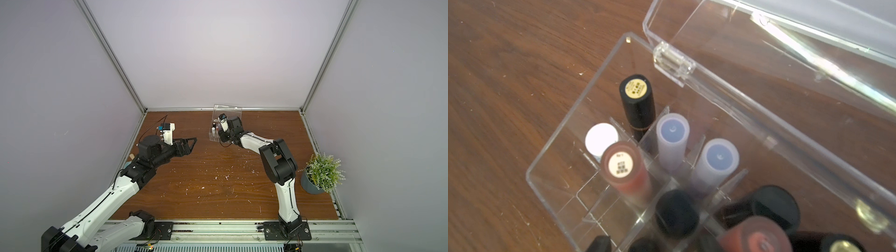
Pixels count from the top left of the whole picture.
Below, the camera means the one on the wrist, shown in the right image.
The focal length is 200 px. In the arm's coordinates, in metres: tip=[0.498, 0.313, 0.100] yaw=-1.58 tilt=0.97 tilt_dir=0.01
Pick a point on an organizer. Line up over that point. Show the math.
Organizer: pixel (560, 149)
Spot straight below the gripper: (649, 248)
Gap right in the picture: about -0.088 m
Gap up in the picture: about 0.081 m
Picture right, in the arm's axes = (cos(yaw), sin(yaw)) = (cos(-1.58), sin(-1.58)) = (-0.009, -1.000)
Picture up, in the arm's axes = (-sin(yaw), cos(yaw)) = (1.000, -0.009)
Move = gap right * picture right + gap up * picture up = -0.088 * (-0.009, -1.000) + 0.081 * (1.000, -0.009) = (0.082, 0.087) m
Target = tip + move = (0.498, 0.313) + (0.082, 0.087) = (0.580, 0.400) m
Length of the move = sqrt(0.082^2 + 0.087^2) = 0.120 m
Lined up already (within 0.02 m)? 0.120 >= 0.02, so no
